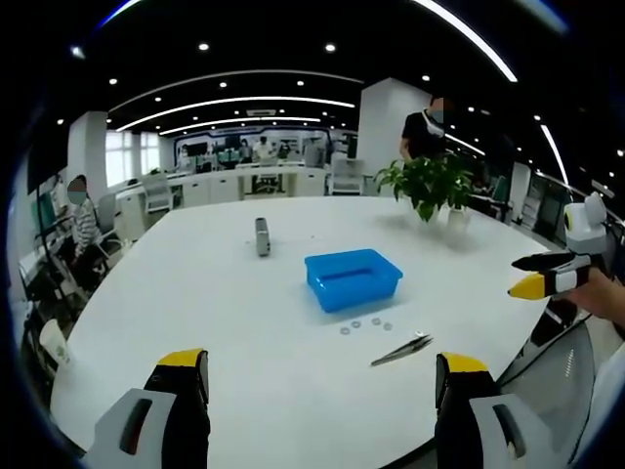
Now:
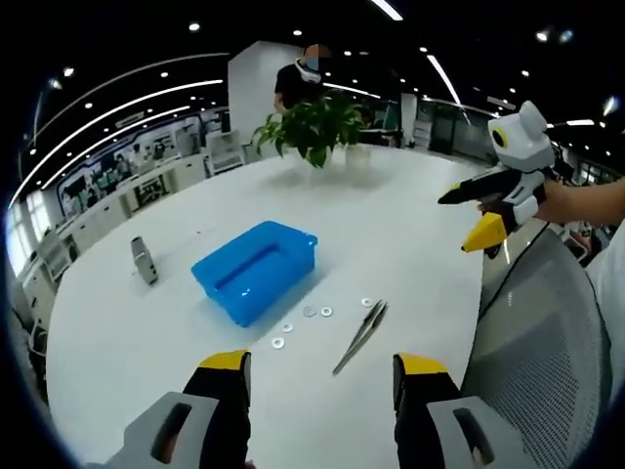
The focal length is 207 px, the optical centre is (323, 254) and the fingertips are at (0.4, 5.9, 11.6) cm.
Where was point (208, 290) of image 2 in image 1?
[310, 278]
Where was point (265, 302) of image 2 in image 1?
[347, 303]
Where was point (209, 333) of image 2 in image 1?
[298, 309]
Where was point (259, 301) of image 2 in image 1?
[343, 301]
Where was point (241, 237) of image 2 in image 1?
[347, 253]
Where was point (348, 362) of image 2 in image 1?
[385, 363]
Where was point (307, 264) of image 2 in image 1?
[388, 290]
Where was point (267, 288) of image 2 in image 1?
[352, 295]
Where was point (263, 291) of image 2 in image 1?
[348, 296]
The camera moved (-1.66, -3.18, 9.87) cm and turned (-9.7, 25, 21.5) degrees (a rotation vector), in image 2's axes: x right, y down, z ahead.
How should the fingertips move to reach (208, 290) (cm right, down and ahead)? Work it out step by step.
In image 1: (310, 278)
Lens distortion: too large to triangulate
Estimated depth ≈ 23.8 cm
Right of the camera ≈ -15.1 cm
Down from the camera ≈ 4.7 cm
Offset = (right, down, depth) − fingertips = (-15.1, 4.7, 23.8) − (0.4, 5.9, 11.6) = (-15.5, -1.2, 12.2) cm
Would the fingertips close on that exact spot? no
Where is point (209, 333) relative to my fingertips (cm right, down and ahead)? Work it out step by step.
In image 1: (298, 309)
Lens distortion: too large to triangulate
Estimated depth ≈ 23.3 cm
Right of the camera ≈ -15.4 cm
Down from the camera ≈ 10.6 cm
Offset = (right, down, depth) − fingertips = (-15.4, 10.6, 23.3) − (0.4, 5.9, 11.6) = (-15.8, 4.7, 11.7) cm
Would the fingertips close on that exact spot? no
